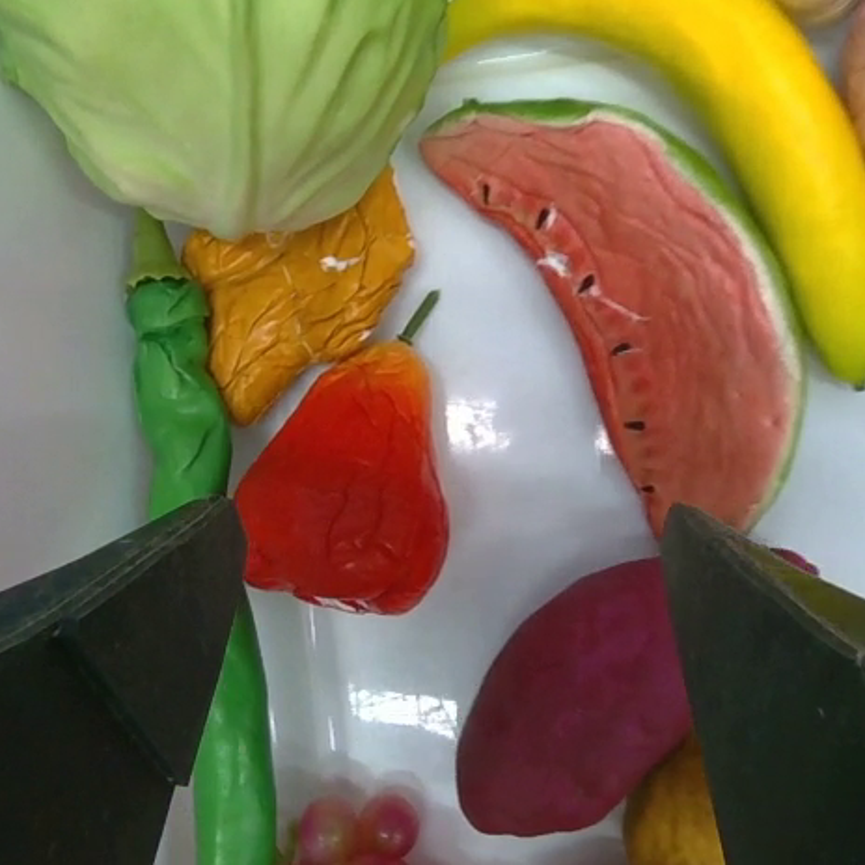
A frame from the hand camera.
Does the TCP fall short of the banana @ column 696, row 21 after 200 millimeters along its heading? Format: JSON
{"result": false}
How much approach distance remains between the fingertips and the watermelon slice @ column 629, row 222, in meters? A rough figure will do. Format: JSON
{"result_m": 0.09}
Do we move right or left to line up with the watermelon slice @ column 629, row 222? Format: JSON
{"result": "right"}
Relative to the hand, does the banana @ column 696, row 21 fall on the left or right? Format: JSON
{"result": "right"}
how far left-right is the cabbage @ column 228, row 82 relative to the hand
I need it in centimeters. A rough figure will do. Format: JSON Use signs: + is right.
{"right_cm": -4}
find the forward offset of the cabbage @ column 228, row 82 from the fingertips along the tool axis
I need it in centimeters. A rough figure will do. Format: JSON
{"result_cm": 7}
